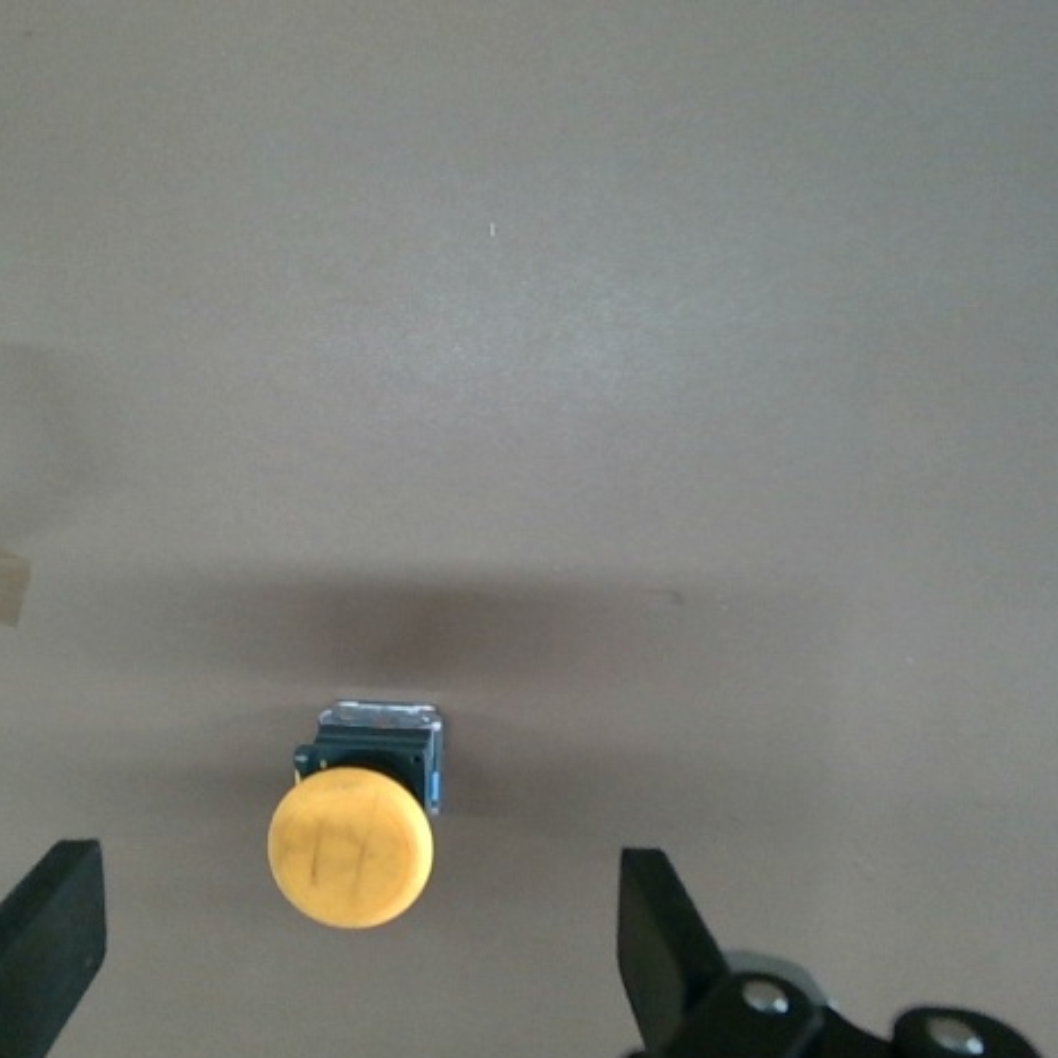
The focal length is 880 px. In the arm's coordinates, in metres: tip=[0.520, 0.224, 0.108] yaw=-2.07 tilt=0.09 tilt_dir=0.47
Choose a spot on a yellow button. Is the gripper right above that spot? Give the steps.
Yellow button: pixel (348, 845)
Going straight down, the gripper lands at: (393, 792)
Offset right in the picture: about -0.011 m
Offset up in the picture: about -0.012 m
Picture right, in the arm's axes = (cos(yaw), sin(yaw)) = (cos(-2.07), sin(-2.07)) = (-0.479, -0.878)
Picture up, in the arm's axes = (-sin(yaw), cos(yaw)) = (0.878, -0.479)
Move = offset right * picture right + offset up * picture up = -0.011 * (-0.479, -0.878) + (-0.012) * (0.878, -0.479) = (-0.005, 0.015) m
Target = tip + move = (0.520, 0.224) + (-0.005, 0.015) = (0.515, 0.239) m
Distance to move = sqrt((-0.005)^2 + 0.015^2) = 0.016 m
Lined up (within 0.02 m)? 0.016 < 0.02, so yes
